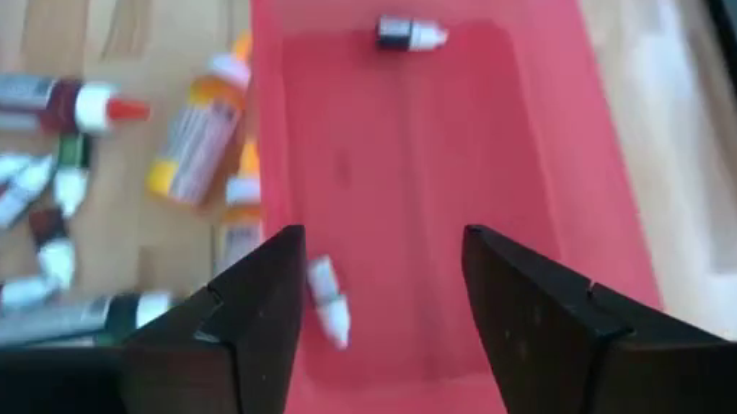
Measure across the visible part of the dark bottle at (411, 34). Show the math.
Physical span ≈ 4.9 cm
Edges: (375, 32), (447, 37)
Span in the image = √((447 - 375)² + (37 - 32)²) = 72 px
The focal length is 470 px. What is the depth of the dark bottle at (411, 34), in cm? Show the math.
Distance = focal length · physical span / span in the image = 470 · 4.9 / 72 = 32.0 cm
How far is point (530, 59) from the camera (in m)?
0.33
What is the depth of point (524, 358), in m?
0.08
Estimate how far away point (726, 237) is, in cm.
29.8
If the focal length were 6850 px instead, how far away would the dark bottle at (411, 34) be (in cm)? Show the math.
Distance = focal length · physical span / span in the image = 6850 · 4.9 / 72 = 466.2 cm
